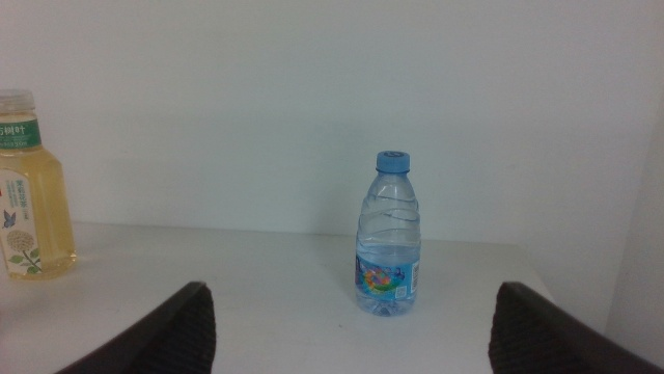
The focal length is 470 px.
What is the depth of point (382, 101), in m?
0.614
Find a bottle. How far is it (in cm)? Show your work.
Location: (388, 223)
Edge pixels: (386, 315), (391, 151)
Size in the image = √((391 − 386)² + (315 − 151)²) = 164 px
Real size ≈ 16.7 cm
Distance = focal length × real size ÷ size in the image = 470 × 16.7 ÷ 164 = 47.9 cm
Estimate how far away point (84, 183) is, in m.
0.689
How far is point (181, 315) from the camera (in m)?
0.096
